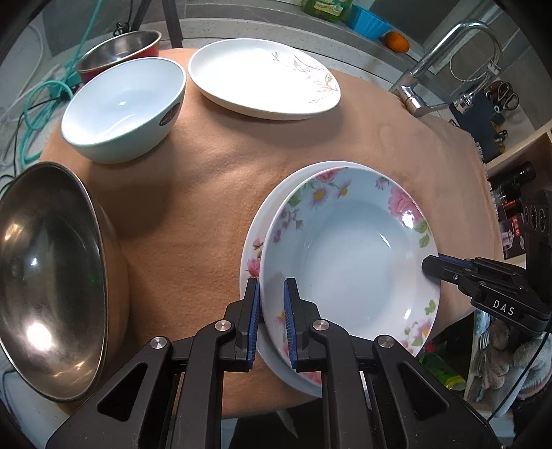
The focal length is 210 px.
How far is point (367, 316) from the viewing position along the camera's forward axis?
0.160m

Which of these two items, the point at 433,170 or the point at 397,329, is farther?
the point at 433,170

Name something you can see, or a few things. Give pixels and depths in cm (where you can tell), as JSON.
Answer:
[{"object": "green soap bottle", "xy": [326, 7]}, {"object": "flat floral plate", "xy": [257, 238], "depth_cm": 13.1}, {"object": "shiny metal tap", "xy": [439, 53]}, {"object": "red pot", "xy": [120, 51]}, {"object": "brown cloth", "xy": [206, 172], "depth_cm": 16.6}]

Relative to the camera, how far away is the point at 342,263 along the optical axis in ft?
0.550

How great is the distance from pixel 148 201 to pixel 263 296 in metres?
0.115

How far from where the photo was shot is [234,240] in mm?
157

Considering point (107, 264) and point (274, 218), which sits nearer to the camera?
point (107, 264)

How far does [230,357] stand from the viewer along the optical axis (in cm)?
6.3

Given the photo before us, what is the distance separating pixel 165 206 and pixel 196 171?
1.55 inches

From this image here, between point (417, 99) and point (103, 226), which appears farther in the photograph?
point (417, 99)

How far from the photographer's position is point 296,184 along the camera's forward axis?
0.493 ft

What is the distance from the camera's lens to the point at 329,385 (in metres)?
0.048

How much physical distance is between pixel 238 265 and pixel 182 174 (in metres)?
0.087

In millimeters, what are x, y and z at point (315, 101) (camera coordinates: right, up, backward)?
(52, 151, -217)

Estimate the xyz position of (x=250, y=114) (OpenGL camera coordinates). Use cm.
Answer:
(-1.9, 10.3, -17.2)

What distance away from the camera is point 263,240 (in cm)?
13.1

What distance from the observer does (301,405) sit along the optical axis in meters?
0.133

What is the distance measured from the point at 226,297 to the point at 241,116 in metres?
0.168
